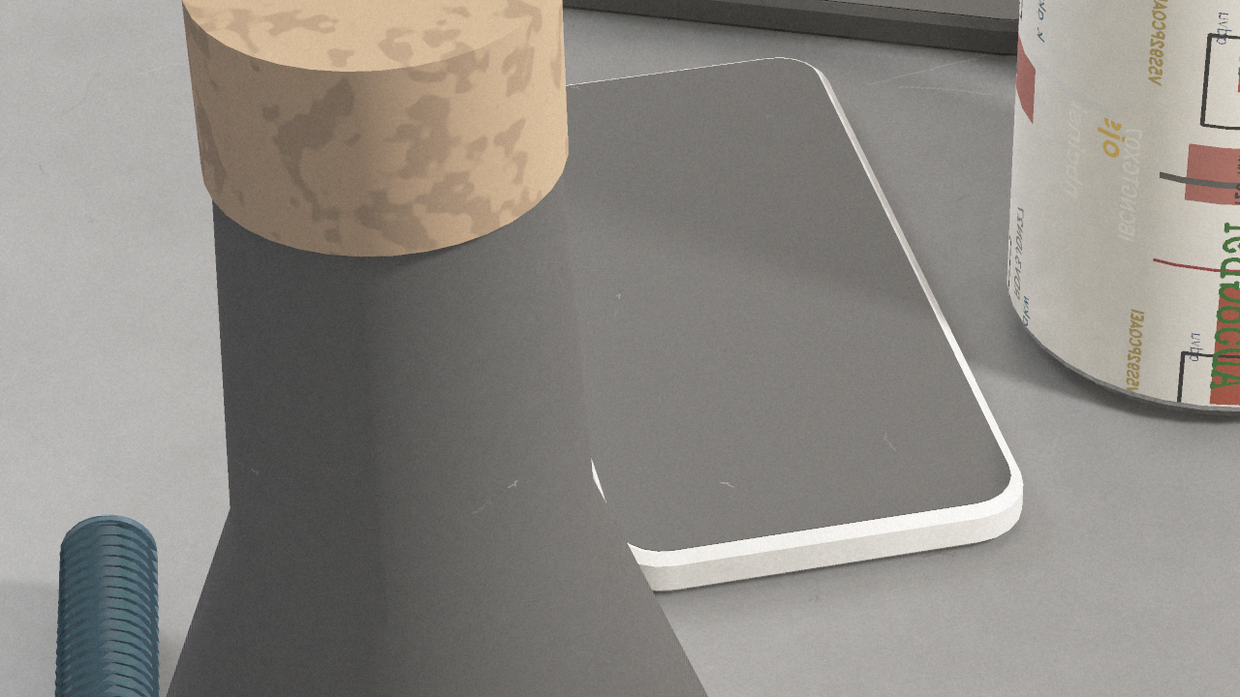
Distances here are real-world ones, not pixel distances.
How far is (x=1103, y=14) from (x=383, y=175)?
314 millimetres

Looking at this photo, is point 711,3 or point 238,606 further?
point 711,3

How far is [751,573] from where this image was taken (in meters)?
0.57

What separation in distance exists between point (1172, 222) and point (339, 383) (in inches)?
12.55

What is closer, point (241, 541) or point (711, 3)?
point (241, 541)

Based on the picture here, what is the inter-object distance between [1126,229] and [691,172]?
3.97 inches

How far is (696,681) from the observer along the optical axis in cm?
32.7

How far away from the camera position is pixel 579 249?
0.64 meters

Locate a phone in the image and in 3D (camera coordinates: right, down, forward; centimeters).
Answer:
[762, 336], at (2.5, -0.2, 61.4)

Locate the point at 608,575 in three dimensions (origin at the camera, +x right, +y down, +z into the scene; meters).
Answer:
(-0.001, 0.020, 0.308)

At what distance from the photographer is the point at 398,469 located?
0.29 m

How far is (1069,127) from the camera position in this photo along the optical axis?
1.920 ft

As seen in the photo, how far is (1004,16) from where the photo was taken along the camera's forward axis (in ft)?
2.29

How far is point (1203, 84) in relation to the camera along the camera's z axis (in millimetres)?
564

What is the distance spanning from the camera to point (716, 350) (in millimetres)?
611

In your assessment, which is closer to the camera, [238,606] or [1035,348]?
[238,606]

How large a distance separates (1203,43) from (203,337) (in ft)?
0.62

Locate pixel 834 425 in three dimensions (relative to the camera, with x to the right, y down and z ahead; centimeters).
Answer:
(3.6, 1.3, 59.3)
